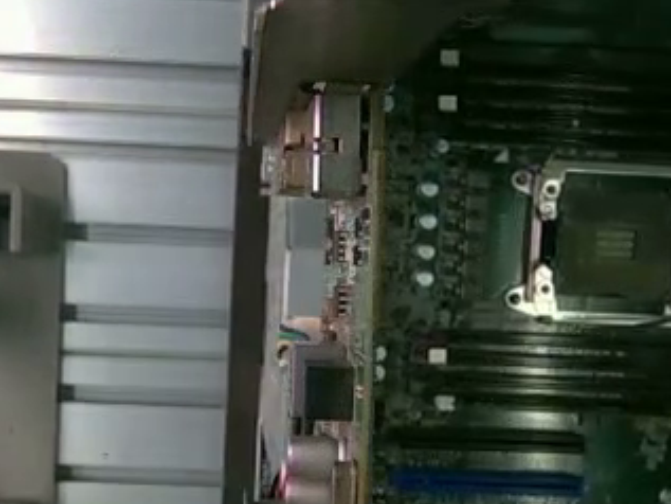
Query: What is the distance between the camera and point (424, 314)?
Result: 0.397 metres
Query: dist point (424, 314) to point (149, 358)?
Result: 0.135 metres
Query: 0.18 metres — is point (445, 193) closer than that to the camera?
Result: no
Query: Say the depth of point (506, 32).
Result: 0.401 metres
Query: Estimate depth: point (614, 414).
Result: 0.405 metres
Query: Report the depth value at point (534, 414).
Result: 0.400 metres
Query: If you stretched a string from point (534, 414) straight to point (445, 193), how long would it be?
Result: 0.112 metres
Query: What's the distance to point (149, 358) from the camera position?
Result: 0.401 metres
